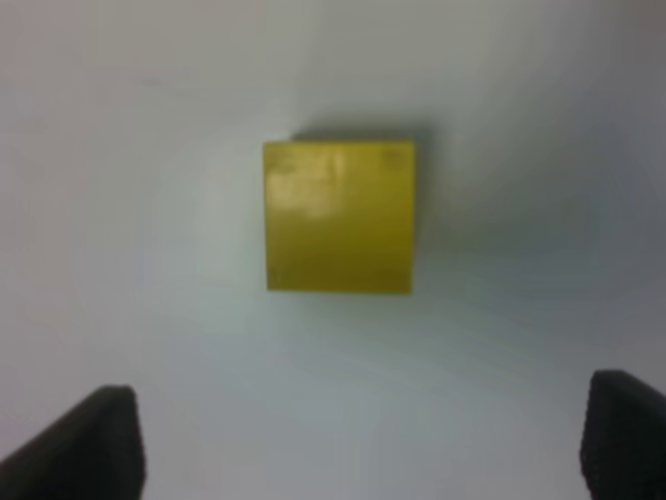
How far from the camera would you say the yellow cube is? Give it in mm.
166

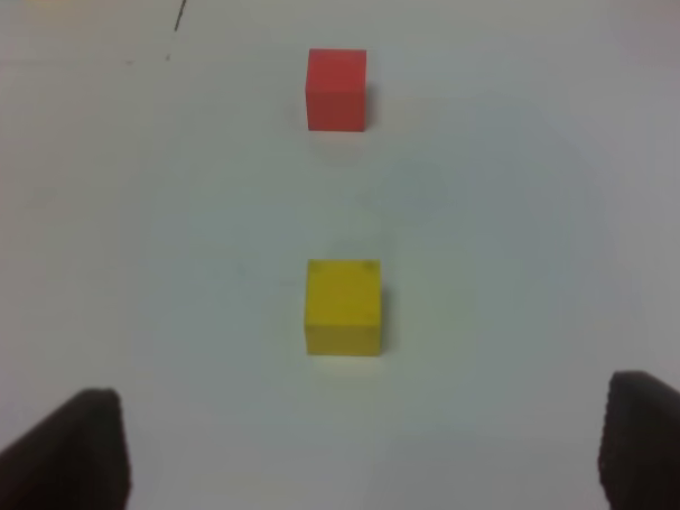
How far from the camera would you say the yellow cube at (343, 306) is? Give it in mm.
353

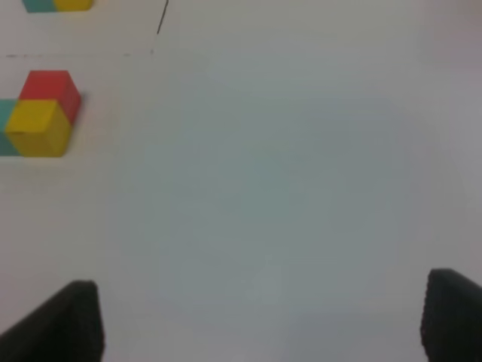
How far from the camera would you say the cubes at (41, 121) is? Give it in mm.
430

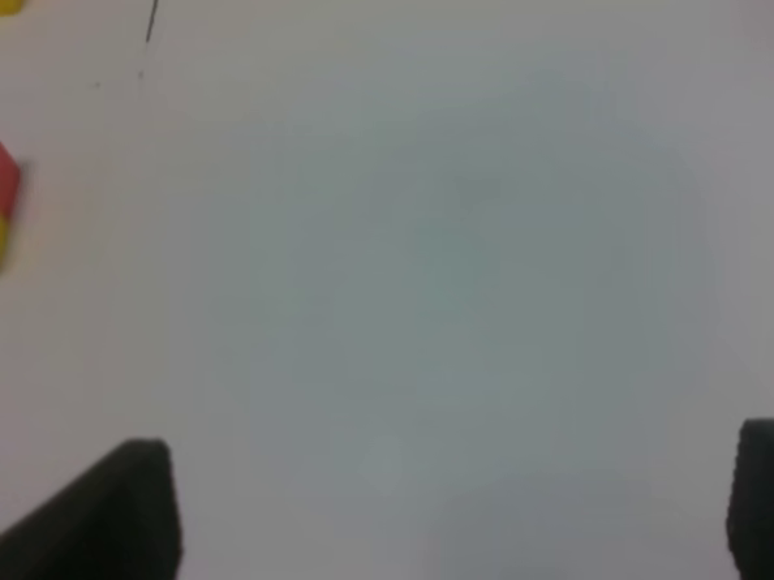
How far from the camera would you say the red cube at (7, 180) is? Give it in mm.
462

